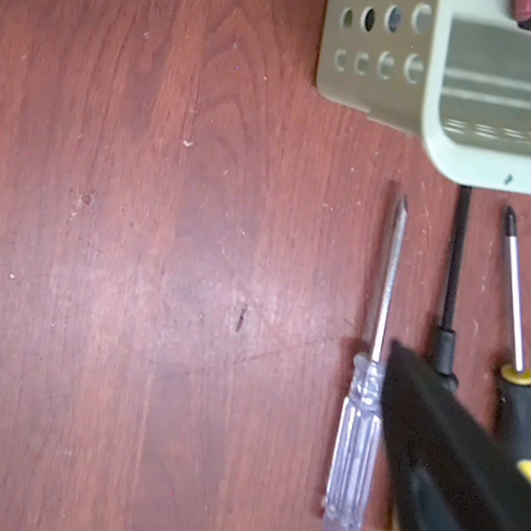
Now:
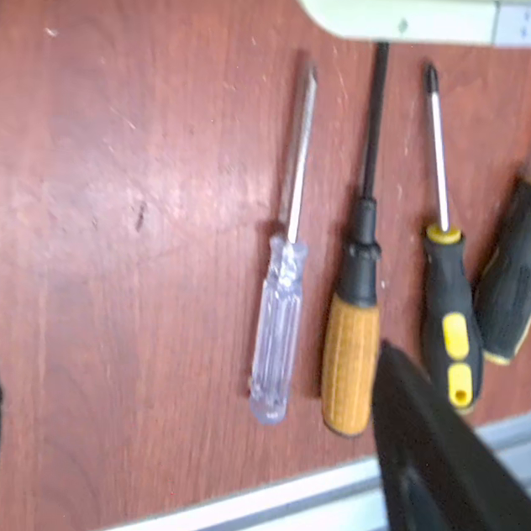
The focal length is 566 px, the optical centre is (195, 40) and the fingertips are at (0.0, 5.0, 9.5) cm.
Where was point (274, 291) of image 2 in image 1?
[355, 408]
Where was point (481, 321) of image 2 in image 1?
out of view
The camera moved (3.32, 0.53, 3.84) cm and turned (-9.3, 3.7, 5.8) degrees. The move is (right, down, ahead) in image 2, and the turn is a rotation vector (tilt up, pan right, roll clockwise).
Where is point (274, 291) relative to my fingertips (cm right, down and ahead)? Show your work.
Match in image 1: (355, 408)
Lens distortion: small
Corrected for the turn = (355, 408) rotated by (9.3, -3.7, -5.8) degrees = (333, 270)
Disparity in x = 333 - 274 = 59 px
Pixels from centre = 333 - 195 = 138 px
Depth = (focal length * move right - pixels from centre * move ahead) / disparity = (566 * 3.32 - 138 * 3.84) / 59 = (1879.12 - 529.92) / 59 = 1349.2 / 59 = 22.9 cm
Right of the camera: about 3.2 cm
Down from the camera: about 9.5 cm
Offset = (right, down, depth) - fingertips = (3.2, 9.5, 22.9) - (0.0, 5.0, 9.5) = (3.2, 4.5, 13.4) cm
Would closing now pinch that exact spot? no
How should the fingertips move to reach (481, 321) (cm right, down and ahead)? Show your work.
Match in image 1: out of view, so can't triangulate
Estimated depth: about 27.3 cm
Right of the camera: about 13.8 cm
Down from the camera: about 12.7 cm
Offset = (right, down, depth) - fingertips = (13.8, 12.7, 27.3) - (0.0, 5.0, 9.5) = (13.8, 7.7, 17.8) cm
Would closing now pinch that exact spot? no
